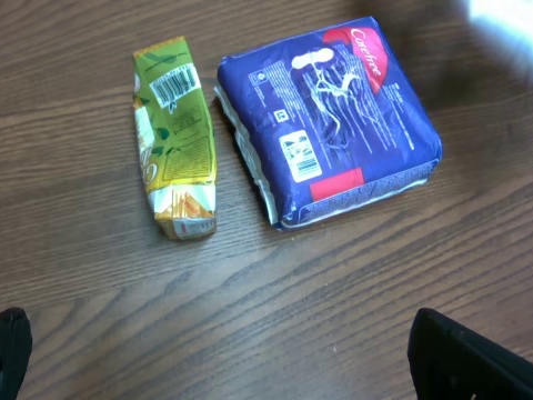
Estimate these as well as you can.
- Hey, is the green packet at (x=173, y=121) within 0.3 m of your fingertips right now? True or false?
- True
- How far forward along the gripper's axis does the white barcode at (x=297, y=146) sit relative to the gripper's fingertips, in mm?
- 158 mm
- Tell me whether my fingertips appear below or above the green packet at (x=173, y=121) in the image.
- Below
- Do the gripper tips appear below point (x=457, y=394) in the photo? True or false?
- False
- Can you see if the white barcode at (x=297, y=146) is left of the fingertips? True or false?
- False
